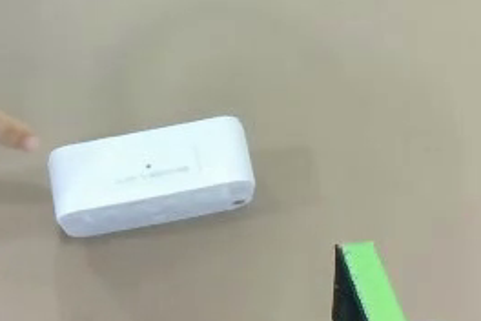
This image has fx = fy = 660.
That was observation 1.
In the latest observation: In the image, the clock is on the left.
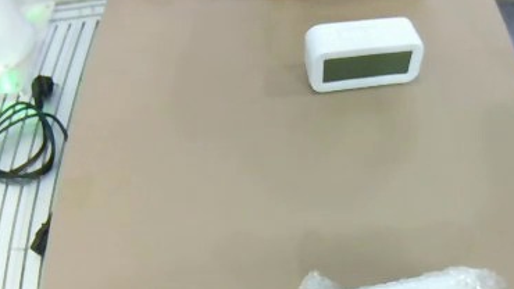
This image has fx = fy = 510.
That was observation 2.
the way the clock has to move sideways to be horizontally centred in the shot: left.
